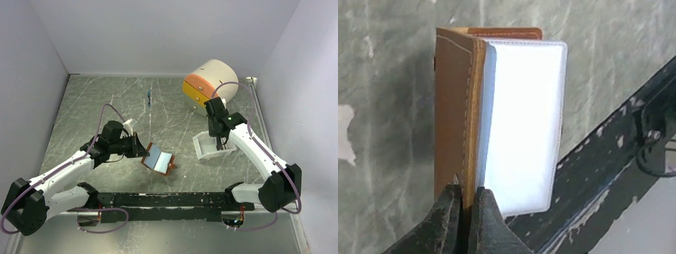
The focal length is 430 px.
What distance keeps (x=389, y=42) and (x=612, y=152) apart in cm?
26.2

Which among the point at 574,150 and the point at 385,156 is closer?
the point at 385,156

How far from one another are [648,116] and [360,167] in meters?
0.307

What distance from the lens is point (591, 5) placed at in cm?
35.4

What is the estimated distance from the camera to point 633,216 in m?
0.479

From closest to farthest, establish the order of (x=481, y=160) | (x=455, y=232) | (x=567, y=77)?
(x=455, y=232) → (x=481, y=160) → (x=567, y=77)

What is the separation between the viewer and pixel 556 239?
376 mm

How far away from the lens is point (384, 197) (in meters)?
0.249

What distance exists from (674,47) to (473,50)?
40.4 centimetres

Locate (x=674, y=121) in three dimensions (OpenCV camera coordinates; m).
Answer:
(0.185, -0.005, 0.486)

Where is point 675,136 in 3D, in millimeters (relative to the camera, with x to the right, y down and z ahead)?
(199, 11, 519)

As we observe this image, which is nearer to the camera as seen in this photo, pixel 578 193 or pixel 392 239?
pixel 392 239

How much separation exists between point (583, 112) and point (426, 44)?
0.566 feet

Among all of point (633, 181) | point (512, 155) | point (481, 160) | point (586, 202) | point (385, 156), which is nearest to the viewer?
point (481, 160)

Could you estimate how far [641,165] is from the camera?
17.92 inches

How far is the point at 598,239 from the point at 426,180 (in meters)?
0.226

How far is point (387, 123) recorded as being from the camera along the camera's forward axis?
0.241 m

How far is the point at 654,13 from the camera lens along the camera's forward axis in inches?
16.96

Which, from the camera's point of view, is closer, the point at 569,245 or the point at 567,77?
the point at 567,77

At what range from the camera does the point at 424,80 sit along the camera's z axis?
253mm

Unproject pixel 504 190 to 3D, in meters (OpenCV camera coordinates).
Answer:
(-0.002, 0.032, 0.215)

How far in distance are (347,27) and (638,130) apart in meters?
0.319

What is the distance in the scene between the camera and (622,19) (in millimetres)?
392
